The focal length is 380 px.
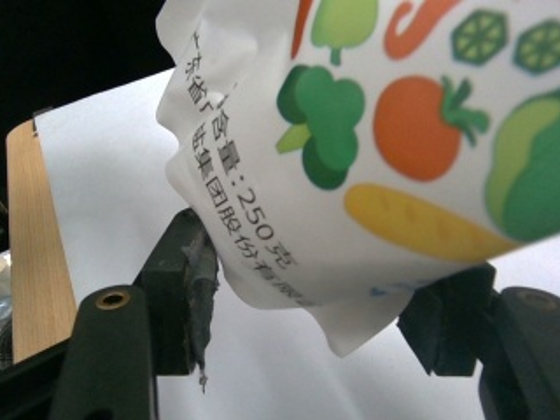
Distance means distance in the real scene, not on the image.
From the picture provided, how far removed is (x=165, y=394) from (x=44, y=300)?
0.10 m

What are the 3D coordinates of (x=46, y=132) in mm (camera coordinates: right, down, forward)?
(-196, -65, 310)

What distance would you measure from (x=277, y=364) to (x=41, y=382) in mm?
99

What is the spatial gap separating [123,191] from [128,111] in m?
0.11

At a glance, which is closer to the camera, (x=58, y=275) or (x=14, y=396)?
(x=14, y=396)

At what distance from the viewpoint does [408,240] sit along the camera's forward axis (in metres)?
0.06

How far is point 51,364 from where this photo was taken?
0.210ft

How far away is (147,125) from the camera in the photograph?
0.29 metres

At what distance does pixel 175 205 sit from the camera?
0.22m

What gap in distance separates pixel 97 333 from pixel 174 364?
0.02 m

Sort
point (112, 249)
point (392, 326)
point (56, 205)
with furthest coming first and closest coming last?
point (56, 205) > point (112, 249) > point (392, 326)

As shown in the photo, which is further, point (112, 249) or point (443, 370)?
point (112, 249)

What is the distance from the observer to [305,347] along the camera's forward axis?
0.15 metres

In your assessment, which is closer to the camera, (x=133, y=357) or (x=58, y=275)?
(x=133, y=357)

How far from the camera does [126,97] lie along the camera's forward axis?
33.5 cm

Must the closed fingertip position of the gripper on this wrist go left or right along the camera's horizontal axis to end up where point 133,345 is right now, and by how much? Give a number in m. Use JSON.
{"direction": "left", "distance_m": 0.028}

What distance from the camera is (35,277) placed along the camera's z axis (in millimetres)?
208

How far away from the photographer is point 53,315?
0.613ft

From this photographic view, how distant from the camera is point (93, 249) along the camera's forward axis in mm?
203

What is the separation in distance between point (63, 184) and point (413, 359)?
23.7cm

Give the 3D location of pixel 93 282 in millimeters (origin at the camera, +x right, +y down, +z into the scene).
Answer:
(-93, 36, 187)

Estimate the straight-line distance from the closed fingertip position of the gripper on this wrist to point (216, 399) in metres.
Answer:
0.08

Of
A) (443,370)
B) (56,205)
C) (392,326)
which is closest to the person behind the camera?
(443,370)

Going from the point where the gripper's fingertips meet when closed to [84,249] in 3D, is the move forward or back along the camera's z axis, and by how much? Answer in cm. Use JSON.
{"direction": "forward", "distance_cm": 9.2}

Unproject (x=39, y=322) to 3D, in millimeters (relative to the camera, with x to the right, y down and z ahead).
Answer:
(-121, 57, 186)

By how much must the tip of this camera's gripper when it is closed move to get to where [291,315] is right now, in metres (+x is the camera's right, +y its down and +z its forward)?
(0.000, 0.039, 0.050)

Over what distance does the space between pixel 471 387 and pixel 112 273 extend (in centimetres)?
16.4
